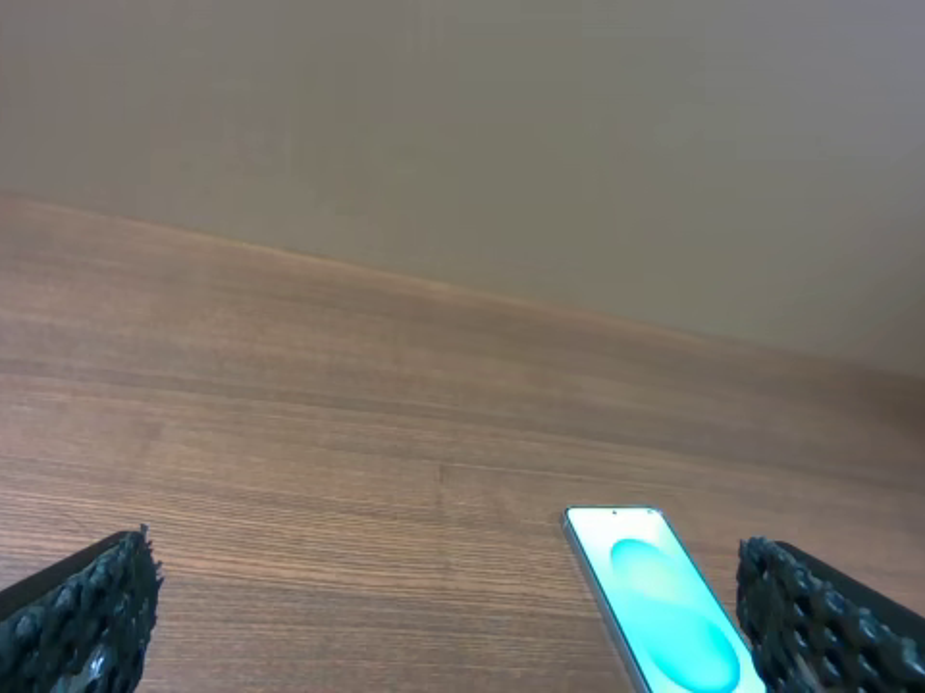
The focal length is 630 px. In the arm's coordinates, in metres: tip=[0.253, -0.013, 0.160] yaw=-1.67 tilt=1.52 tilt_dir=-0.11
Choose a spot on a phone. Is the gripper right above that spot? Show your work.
Phone: at (683, 647)
Going straight down, the gripper lands: below the picture
Offset right in the picture ~ 0.162 m
Offset up in the picture ~ 0.133 m
Picture right, in the arm's axes = (cos(yaw), sin(yaw)) = (cos(-1.67), sin(-1.67)) = (-0.099, -0.995)
Picture up, in the arm's axes = (-sin(yaw), cos(yaw)) = (0.995, -0.099)
Move = offset right * picture right + offset up * picture up = 0.162 * (-0.099, -0.995) + 0.133 * (0.995, -0.099) = (0.116, -0.174) m
Goal = tip + move = (0.253, -0.013) + (0.116, -0.174) = (0.369, -0.187) m
Length of the move = sqrt(0.116**2 + (-0.174)**2) = 0.209 m
Lined up (within 0.02 m)? 0.209 >= 0.02, so no
